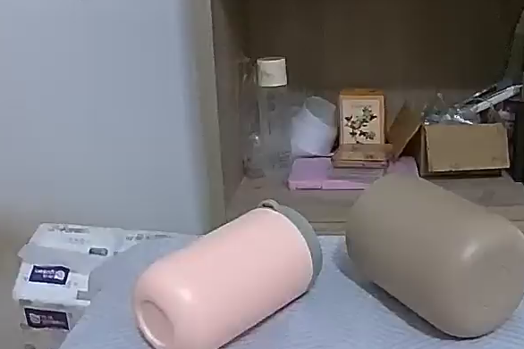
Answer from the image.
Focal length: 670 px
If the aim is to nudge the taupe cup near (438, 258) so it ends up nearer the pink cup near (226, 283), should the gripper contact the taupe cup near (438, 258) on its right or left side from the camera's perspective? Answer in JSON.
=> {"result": "right"}
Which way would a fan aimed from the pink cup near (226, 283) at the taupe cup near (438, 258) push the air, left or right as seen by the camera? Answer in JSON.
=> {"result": "right"}
